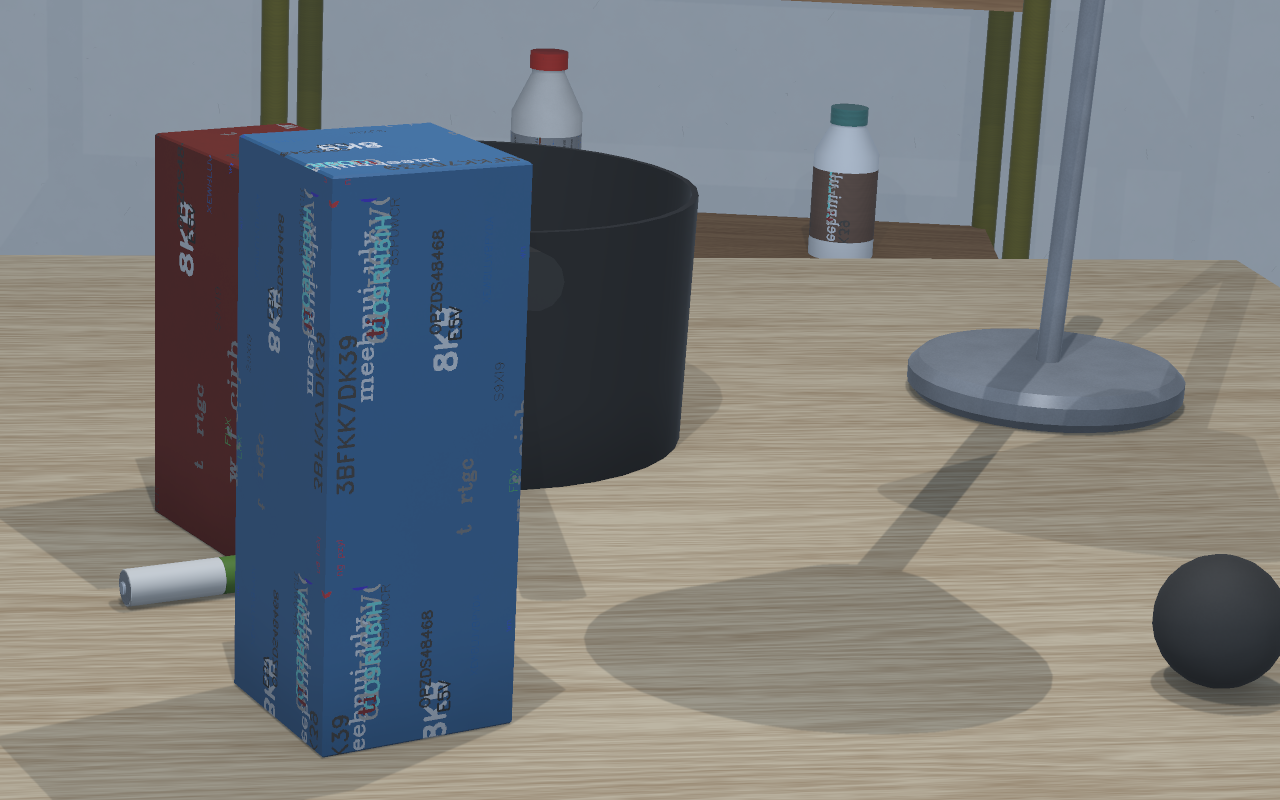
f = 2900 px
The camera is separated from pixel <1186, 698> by 106 centimeters.
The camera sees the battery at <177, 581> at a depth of 110 centimeters.
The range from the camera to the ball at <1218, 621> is 104 centimeters.
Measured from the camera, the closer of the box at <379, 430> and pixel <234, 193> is the box at <379, 430>.
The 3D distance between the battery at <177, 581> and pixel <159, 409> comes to 11 centimeters.
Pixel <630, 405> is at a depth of 128 centimeters.
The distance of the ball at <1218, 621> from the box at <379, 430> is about 32 centimeters.
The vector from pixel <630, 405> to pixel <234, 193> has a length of 24 centimeters.
